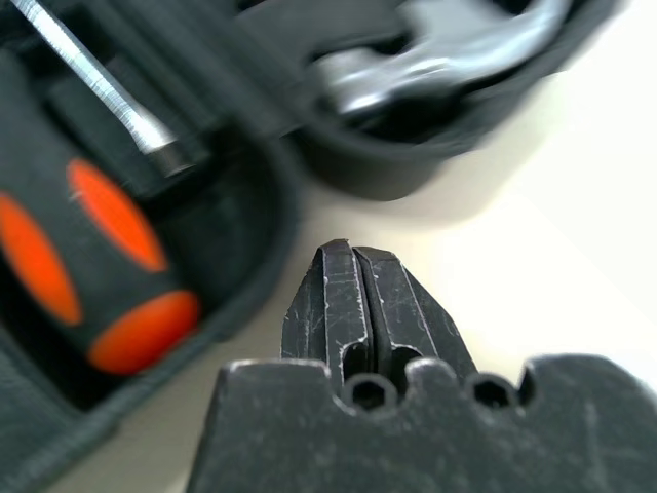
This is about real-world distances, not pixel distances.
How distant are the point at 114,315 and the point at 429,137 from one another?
9.2 centimetres

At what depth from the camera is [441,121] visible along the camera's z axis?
11.6 centimetres

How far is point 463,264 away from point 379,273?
0.050 m

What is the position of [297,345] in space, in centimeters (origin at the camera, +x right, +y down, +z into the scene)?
(-0.5, 1.7, 6.5)

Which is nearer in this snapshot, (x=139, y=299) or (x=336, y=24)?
(x=139, y=299)

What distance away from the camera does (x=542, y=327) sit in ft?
0.366

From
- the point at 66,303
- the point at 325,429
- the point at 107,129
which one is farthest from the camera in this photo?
the point at 107,129

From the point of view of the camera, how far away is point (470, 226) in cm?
12.2

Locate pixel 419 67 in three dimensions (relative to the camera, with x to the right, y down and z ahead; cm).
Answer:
(2.5, -4.7, 10.8)

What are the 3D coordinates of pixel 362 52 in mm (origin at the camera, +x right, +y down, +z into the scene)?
(10, -53, 113)

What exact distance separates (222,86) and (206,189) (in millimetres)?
27

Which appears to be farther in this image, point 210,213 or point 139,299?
point 210,213

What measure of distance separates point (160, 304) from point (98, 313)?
1.1cm

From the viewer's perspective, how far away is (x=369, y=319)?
0.223 ft

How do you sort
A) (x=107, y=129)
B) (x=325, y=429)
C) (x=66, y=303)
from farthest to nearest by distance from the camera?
(x=107, y=129), (x=66, y=303), (x=325, y=429)

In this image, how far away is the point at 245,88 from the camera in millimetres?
101

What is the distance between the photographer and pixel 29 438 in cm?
7.1

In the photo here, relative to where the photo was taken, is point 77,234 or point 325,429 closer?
point 325,429

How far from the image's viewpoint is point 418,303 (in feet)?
0.231

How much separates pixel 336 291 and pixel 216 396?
29 mm

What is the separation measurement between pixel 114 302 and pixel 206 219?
0.036 meters

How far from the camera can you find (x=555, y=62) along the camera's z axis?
0.117 metres

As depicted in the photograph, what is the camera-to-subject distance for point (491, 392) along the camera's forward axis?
0.055m
